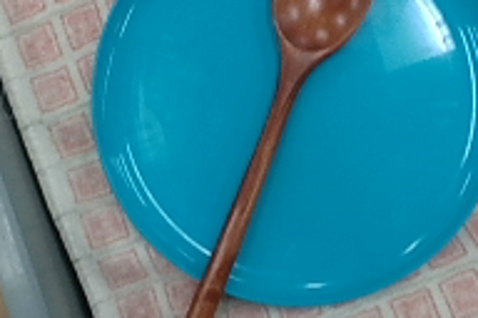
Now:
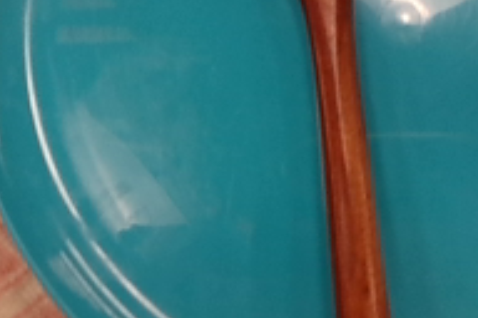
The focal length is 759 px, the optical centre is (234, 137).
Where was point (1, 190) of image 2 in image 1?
[96, 108]
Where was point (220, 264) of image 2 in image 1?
[180, 175]
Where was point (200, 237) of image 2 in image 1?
[175, 160]
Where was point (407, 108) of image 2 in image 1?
[286, 137]
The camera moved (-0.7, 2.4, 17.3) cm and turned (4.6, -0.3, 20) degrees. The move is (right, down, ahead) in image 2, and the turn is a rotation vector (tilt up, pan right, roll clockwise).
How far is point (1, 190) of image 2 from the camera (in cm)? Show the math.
Match in image 1: (96, 108)
Lens distortion: small
Corrected for the turn = (96, 108) rotated by (-4.6, 0.3, -20) degrees = (109, 216)
Disparity in x = 109 - 1 = 108 px
Pixels from centre = 109 - 234 = -125 px
Depth = (focal length * move right - pixels from centre * move ahead) / disparity = (759 * (-0.7) - (-125) * 17.3) / 108 = (-531.3 - (-2162.5)) / 108 = 1631.2 / 108 = 15.1 cm
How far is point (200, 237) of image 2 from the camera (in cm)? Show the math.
Match in image 1: (175, 160)
Lens distortion: small
Corrected for the turn = (175, 160) rotated by (-4.6, 0.3, -20) degrees = (201, 238)
Disparity in x = 201 - 200 = 1 px, too small to triangulate
Depth ~ 15.2 cm
